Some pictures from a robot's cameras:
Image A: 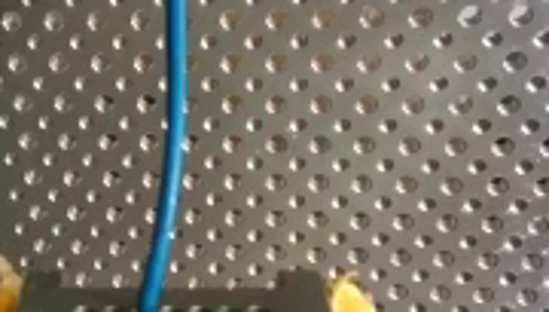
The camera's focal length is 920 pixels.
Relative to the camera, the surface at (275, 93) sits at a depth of 16.6 inches.
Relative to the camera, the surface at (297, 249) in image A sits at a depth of 18.0 inches.
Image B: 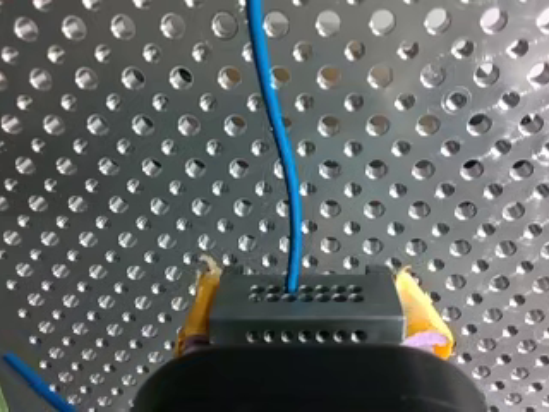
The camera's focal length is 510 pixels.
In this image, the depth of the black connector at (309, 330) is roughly 4.5 inches.
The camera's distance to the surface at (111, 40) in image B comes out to 8.3 inches.
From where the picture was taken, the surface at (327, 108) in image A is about 16.8 inches away.
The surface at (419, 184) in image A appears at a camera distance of 17.3 inches.
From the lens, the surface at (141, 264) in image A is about 18.5 inches away.
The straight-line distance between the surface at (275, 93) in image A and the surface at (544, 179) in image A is 5.0 inches.
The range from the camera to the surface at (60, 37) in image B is 8.4 inches.
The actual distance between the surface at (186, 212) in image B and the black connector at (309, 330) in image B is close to 5.7 inches.
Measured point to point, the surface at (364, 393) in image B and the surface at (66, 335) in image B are 10.3 inches apart.
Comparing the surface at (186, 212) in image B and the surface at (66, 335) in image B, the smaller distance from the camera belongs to the surface at (186, 212) in image B.
